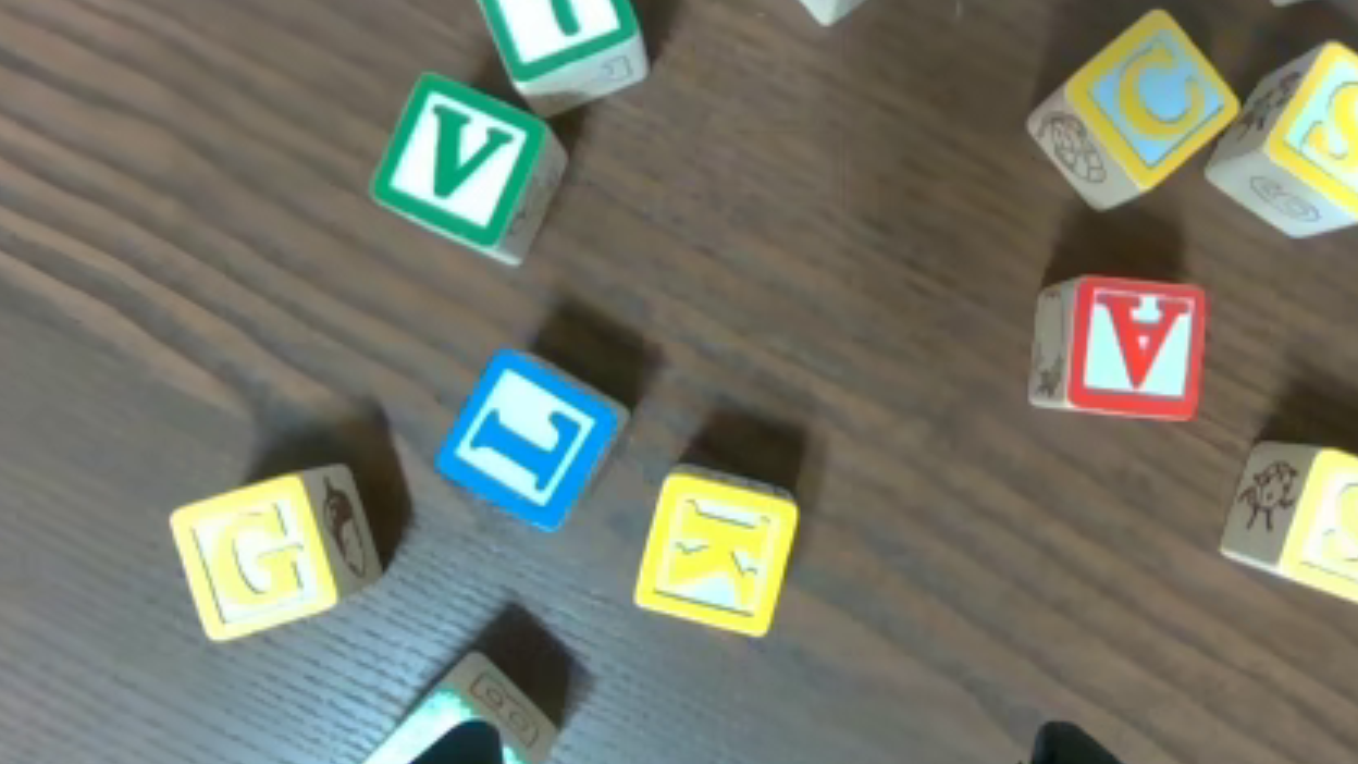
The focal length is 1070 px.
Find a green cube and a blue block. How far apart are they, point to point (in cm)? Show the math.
Green cube: pixel (474, 158), depth ≈ 22.6 cm
Blue block: pixel (540, 426), depth ≈ 22.7 cm
Offset across the image ≈ 5.9 cm
Depth offset = 22.7 − 22.6 = 0.1 cm
Straight-line distance = √(offset across the image² + depth offset²) = √(5.9² + 0.1²) = 5.9 cm
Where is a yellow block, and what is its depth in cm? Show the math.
Position in the image: (723, 533)
Opposite edges: (699, 623), (735, 480)
Size in pixels = √((735 − 699)² + (623 − 480)²) = 147 px
Actual size ≈ 3.2 cm
Depth = focal length × actual size ÷ size in pixels = 1070 × 3.2 ÷ 147 = 23.3 cm
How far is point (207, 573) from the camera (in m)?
0.226
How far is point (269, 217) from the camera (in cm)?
25.5
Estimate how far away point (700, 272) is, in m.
0.258
